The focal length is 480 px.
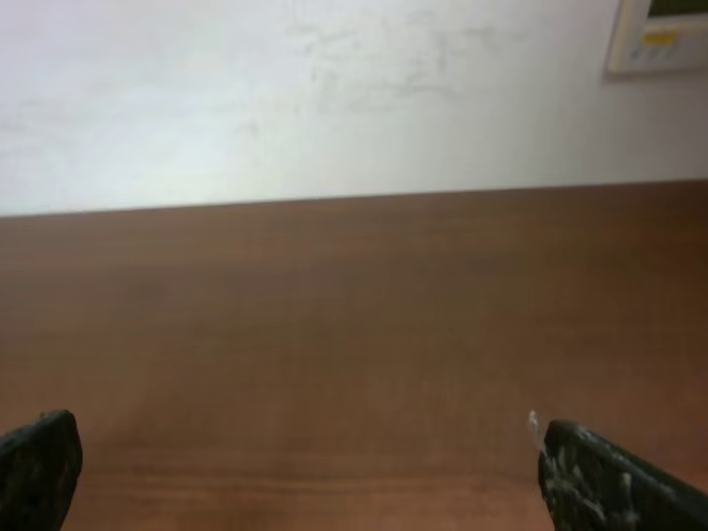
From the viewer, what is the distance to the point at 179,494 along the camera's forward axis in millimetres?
280

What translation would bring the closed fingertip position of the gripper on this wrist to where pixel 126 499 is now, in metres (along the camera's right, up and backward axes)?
(-0.129, -0.107, -0.183)

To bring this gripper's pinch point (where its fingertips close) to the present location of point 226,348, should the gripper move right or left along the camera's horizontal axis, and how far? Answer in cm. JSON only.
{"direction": "left", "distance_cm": 9.8}

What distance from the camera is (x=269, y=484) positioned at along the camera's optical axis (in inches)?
11.29

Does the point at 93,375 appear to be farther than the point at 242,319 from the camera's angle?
No

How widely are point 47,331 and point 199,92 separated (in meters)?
0.32

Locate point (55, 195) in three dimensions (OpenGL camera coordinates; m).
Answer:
(-0.403, 0.095, -0.611)

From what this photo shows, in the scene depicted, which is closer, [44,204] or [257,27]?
[257,27]

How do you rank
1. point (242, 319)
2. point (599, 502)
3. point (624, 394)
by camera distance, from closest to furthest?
point (599, 502)
point (624, 394)
point (242, 319)

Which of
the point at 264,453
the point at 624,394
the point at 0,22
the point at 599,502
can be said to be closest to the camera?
the point at 599,502

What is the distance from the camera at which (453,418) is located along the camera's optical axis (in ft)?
1.08

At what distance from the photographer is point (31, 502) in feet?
0.24

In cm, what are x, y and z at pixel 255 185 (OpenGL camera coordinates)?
(-13.0, 10.6, -62.3)

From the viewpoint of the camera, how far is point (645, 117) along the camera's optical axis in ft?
2.00

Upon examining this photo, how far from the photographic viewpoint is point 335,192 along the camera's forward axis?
63.8 centimetres

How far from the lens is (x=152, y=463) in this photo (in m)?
0.30

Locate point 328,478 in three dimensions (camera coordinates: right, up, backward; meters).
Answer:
(-0.016, -0.130, -0.291)

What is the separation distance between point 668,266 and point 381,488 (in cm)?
37.3

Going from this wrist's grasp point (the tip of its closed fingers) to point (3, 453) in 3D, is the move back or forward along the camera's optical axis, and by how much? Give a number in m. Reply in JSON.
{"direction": "back", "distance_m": 0.027}

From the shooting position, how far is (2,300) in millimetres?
453

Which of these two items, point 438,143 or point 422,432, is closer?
point 422,432

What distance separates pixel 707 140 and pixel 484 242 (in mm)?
343

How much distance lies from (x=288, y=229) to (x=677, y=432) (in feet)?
1.33

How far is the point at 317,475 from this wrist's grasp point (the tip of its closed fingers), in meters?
0.22

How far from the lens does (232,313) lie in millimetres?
432

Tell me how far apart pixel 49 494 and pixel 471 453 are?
10.73 inches

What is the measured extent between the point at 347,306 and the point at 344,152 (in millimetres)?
248
